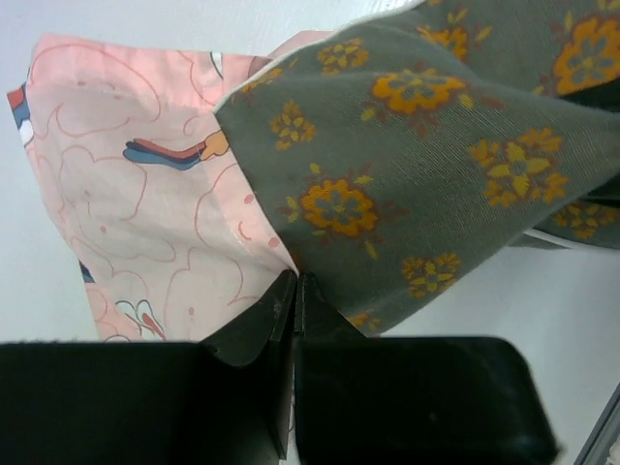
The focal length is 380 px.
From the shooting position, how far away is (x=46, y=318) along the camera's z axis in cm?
38.8

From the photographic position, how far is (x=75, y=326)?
384 millimetres

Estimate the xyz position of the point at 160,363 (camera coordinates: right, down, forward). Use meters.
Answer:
(-0.012, 0.012, 0.033)

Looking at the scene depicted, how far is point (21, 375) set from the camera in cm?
3.2

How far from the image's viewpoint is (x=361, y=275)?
0.165 m

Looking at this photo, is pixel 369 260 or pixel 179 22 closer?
pixel 369 260

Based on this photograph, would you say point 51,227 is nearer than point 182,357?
No

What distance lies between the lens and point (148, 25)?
331 millimetres

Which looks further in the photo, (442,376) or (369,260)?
(369,260)

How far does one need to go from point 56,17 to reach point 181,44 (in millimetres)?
121

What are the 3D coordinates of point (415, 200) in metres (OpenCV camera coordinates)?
(0.045, -0.012, 0.147)

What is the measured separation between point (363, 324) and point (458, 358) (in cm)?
14.3

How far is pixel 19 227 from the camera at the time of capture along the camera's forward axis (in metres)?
0.381

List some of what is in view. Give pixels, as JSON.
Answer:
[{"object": "pillowcase", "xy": [127, 194]}]

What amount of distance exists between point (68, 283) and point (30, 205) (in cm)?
8.5

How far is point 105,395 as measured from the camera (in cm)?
3.1

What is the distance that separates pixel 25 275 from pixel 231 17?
32.5 centimetres

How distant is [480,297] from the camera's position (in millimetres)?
323
